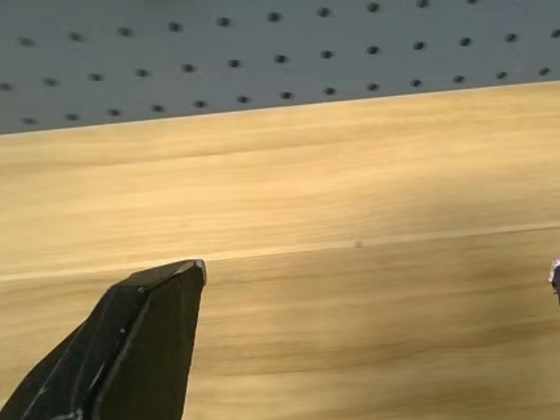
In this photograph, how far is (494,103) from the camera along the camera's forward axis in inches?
10.36

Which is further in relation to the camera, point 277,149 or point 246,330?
point 277,149

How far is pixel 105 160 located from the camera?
0.917 feet

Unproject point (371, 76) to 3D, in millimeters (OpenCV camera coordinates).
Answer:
(47, -68, 269)

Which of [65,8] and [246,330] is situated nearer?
[246,330]

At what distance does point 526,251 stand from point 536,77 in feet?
0.36

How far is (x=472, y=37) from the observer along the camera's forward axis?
0.25 metres

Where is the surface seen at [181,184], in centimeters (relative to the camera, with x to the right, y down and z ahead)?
(-4.7, -1.2, 26.2)

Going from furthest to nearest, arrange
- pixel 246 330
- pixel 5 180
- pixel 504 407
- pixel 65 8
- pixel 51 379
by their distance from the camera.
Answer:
1. pixel 5 180
2. pixel 65 8
3. pixel 246 330
4. pixel 504 407
5. pixel 51 379

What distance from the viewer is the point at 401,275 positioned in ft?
0.70

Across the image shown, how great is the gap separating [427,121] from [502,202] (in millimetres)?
59

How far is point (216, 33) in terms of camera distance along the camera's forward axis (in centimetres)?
25.0

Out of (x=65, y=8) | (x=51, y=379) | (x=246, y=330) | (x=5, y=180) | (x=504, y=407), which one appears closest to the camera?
(x=51, y=379)

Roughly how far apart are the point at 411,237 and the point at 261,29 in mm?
118

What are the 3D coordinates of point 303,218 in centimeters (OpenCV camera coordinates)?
(1.1, 0.4, 23.8)

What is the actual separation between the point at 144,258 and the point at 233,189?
0.05 metres

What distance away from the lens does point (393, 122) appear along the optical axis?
0.870 ft

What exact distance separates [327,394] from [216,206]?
10.3 cm

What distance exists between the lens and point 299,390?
0.19 m

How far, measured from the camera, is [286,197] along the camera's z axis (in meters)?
0.25

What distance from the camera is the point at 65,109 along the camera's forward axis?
28.8 centimetres

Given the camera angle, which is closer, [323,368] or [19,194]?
[323,368]

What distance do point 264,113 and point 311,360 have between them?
0.14m
